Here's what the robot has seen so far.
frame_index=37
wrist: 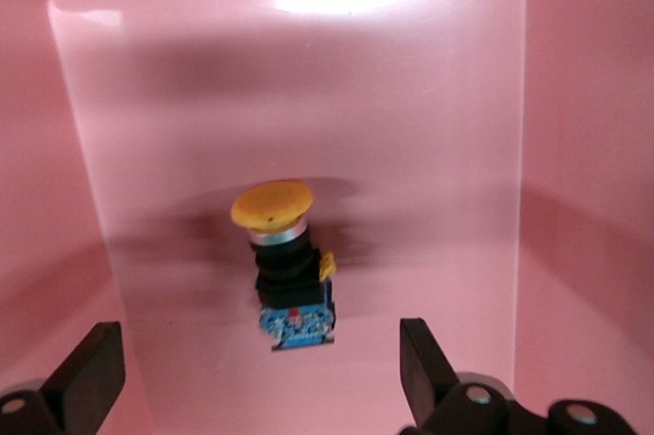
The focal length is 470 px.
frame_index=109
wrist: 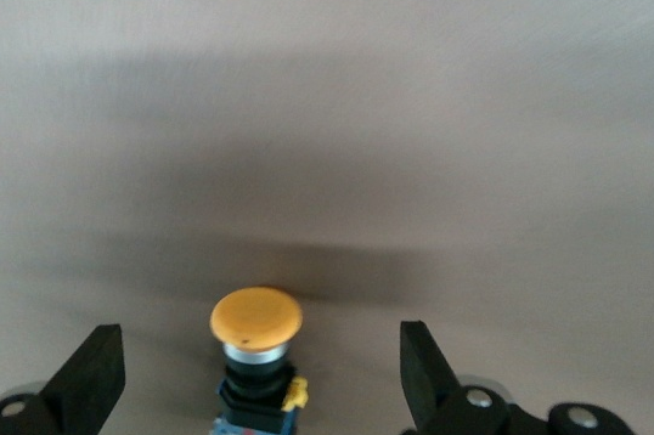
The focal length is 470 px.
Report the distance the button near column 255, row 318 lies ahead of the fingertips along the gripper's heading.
about 0.039 meters
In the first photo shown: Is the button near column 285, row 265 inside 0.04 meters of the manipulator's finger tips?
no
